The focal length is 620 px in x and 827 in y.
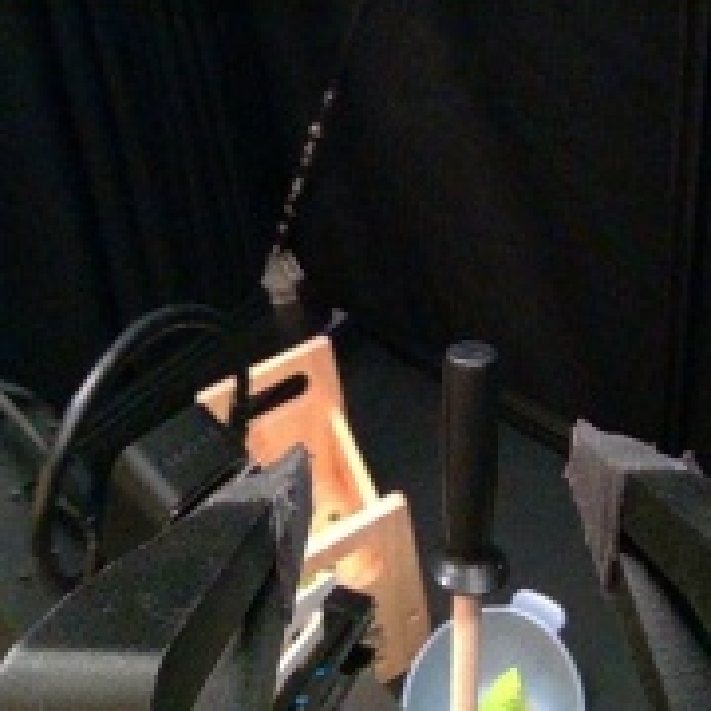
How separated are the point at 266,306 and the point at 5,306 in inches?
13.58

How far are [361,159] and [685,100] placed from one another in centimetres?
41.4

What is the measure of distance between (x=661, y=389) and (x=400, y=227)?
0.343 metres

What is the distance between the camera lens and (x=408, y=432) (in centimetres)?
72.8

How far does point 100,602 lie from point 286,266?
0.902 m

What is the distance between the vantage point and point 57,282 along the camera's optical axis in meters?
0.837

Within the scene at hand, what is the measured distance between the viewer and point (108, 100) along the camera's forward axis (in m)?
0.817

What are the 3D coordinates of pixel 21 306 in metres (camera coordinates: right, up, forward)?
(-0.431, 0.047, 0.846)

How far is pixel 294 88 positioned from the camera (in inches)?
32.76

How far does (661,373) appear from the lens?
524mm

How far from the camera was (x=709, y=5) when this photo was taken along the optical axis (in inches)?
15.46

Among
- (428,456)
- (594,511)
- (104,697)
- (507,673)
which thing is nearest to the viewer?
(104,697)

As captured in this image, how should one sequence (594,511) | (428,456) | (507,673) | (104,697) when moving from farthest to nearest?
(428,456), (507,673), (594,511), (104,697)

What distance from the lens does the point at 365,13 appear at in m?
0.679

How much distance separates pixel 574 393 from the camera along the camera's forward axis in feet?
2.037

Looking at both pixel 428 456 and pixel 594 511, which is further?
pixel 428 456

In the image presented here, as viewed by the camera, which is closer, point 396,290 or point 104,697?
point 104,697

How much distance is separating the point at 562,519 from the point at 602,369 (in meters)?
0.116

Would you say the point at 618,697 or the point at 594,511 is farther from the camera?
the point at 618,697

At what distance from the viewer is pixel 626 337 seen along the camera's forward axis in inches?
21.50

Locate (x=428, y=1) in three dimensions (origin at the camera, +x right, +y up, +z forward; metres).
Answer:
(0.071, 0.255, 0.602)

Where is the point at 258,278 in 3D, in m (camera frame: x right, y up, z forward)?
(-0.148, 0.089, 0.984)

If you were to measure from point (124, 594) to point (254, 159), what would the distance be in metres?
0.889
